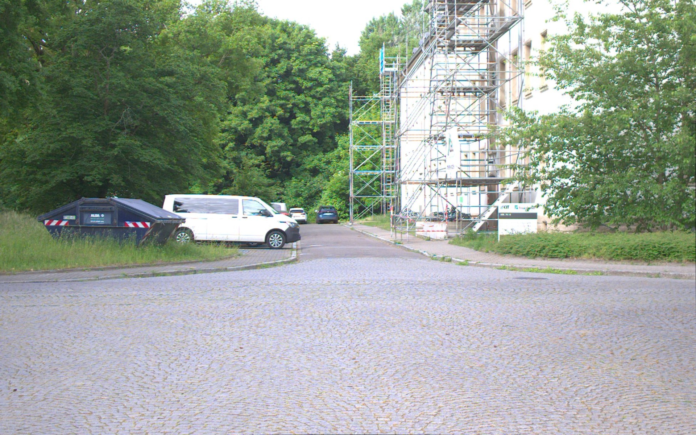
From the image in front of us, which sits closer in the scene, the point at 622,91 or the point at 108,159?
the point at 622,91

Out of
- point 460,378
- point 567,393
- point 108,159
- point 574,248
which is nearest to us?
point 567,393

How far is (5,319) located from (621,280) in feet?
44.2

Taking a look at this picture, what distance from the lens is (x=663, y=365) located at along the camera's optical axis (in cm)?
1183

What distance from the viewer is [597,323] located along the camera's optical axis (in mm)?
15964

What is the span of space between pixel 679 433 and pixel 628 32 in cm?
3278

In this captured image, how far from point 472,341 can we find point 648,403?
418 cm

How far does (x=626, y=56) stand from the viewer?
39.7 meters

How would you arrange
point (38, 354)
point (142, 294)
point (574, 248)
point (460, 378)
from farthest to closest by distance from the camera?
point (574, 248) > point (142, 294) > point (38, 354) > point (460, 378)

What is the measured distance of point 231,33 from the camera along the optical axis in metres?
74.3

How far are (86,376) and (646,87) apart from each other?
82.4 feet

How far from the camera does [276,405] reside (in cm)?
921

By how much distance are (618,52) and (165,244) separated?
16.4 metres

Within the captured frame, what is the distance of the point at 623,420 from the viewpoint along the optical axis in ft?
28.7

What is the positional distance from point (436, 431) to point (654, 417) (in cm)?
167

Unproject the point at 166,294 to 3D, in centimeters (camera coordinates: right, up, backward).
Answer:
(-291, -133, -2025)

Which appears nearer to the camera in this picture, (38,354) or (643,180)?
(38,354)

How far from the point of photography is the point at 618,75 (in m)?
34.9

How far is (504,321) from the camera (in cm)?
1581

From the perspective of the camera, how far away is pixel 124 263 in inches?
1182

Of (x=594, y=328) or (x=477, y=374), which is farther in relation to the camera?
(x=594, y=328)

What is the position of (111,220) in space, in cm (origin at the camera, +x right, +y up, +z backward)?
(-614, -19, -3261)

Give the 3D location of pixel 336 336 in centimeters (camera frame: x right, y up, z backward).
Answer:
(-10, -138, -1393)
